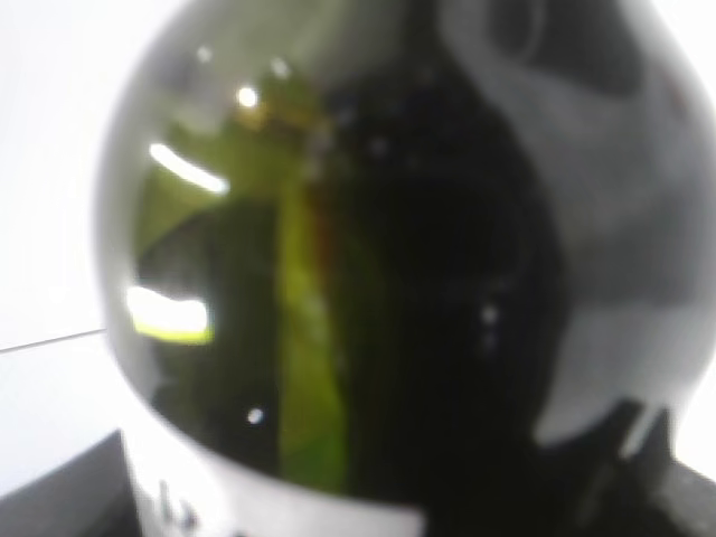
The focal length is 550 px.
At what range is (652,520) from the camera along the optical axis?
0.07 metres

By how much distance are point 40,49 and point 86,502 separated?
0.38 m

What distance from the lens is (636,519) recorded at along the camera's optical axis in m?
0.07

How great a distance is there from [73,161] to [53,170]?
16 mm

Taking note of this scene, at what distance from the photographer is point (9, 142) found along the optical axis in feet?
1.24

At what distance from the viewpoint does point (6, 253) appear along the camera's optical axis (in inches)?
15.11

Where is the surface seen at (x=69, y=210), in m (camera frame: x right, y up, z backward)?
(-0.205, 0.030, -0.389)

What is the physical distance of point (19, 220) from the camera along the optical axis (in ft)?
1.27

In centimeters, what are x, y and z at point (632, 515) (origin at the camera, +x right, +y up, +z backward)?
(3.3, -3.2, -6.8)

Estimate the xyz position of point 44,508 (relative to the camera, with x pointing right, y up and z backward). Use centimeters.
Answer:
(-3.8, -3.0, -6.6)

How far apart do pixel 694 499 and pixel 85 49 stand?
40.5 centimetres

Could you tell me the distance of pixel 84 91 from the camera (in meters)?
0.37

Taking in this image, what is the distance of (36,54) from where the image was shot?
14.21 inches

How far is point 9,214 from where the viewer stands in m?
0.39

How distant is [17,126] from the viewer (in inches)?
14.79

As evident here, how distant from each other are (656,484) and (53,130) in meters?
0.41
